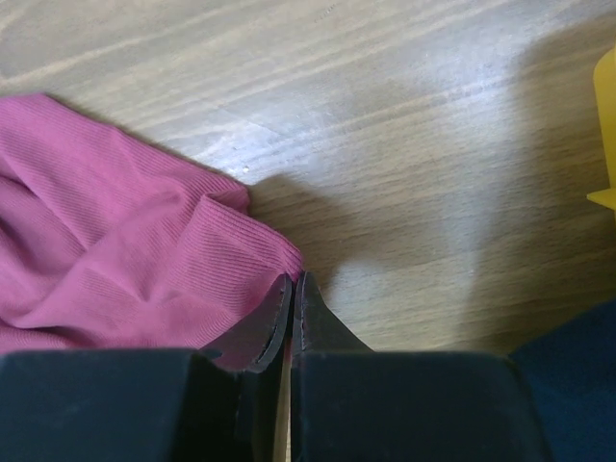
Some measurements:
Give me the range from the camera to the spot at pixel (56, 114). 194 millimetres
If I'm looking through this camera, how far away is the spot at pixel (80, 130)? 193 millimetres
When you look at this photo, can you tell me which of the two, the spot at pixel (230, 356) or the spot at pixel (398, 261), is positioned farther away from the camera that took it? the spot at pixel (398, 261)
